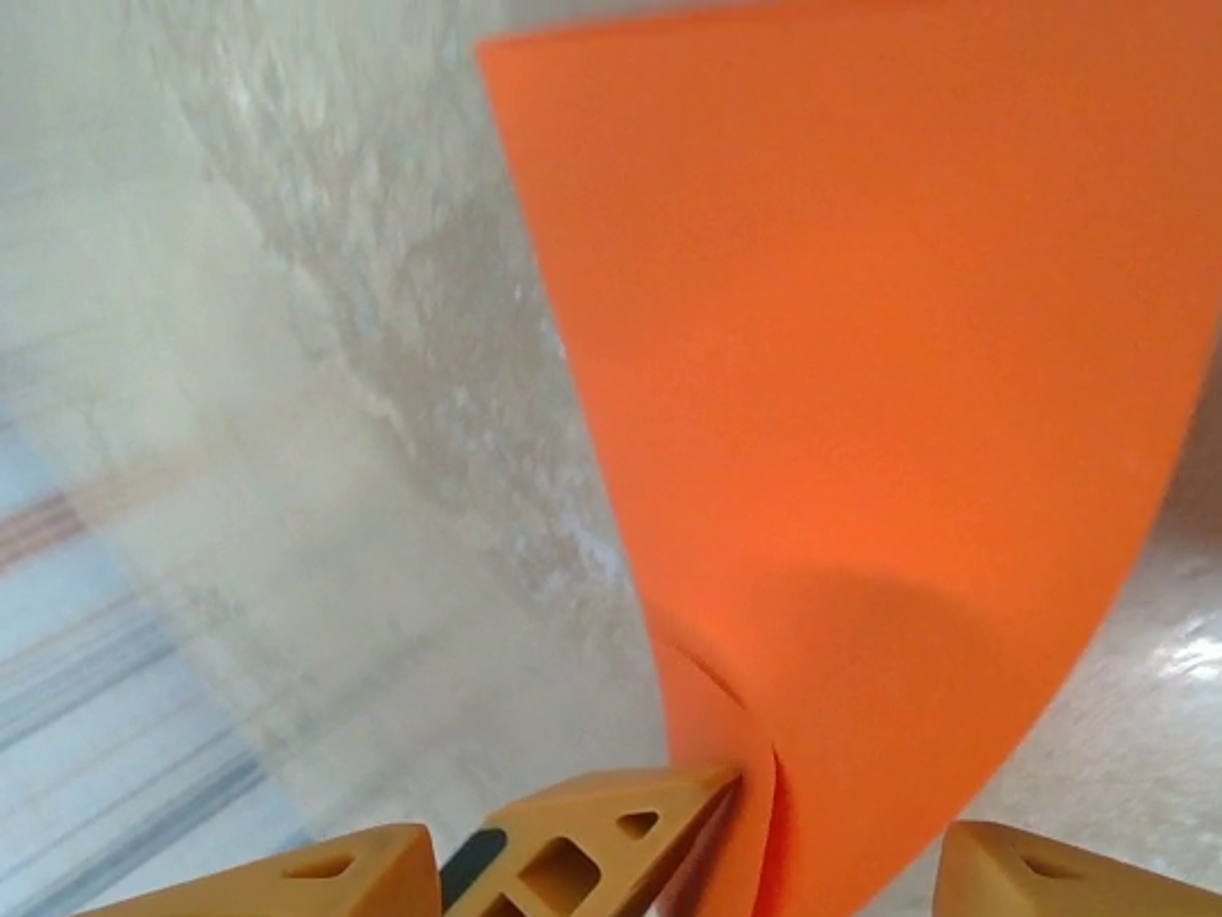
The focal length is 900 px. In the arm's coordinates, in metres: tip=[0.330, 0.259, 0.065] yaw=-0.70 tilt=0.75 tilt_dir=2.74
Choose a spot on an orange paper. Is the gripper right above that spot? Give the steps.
Orange paper: at (886, 260)
Going straight down, the gripper lands at: (935, 615)
Error right in the image ≈ -0.014 m
Error up in the image ≈ 0.047 m
Image right, in the arm's axes = (cos(yaw), sin(yaw)) = (cos(-0.70), sin(-0.70)) = (0.765, -0.644)
Image up, in the arm's axes = (-sin(yaw), cos(yaw)) = (0.644, 0.765)
Move = error right * image right + error up * image up = -0.014 * (0.765, -0.644) + 0.047 * (0.644, 0.765) = (0.020, 0.045) m
Goal = tip + move = (0.330, 0.259) + (0.020, 0.045) = (0.350, 0.304) m
Distance to move = sqrt(0.020^2 + 0.045^2) = 0.049 m
Lined up (within 0.02 m)? 0.049 >= 0.02, so no
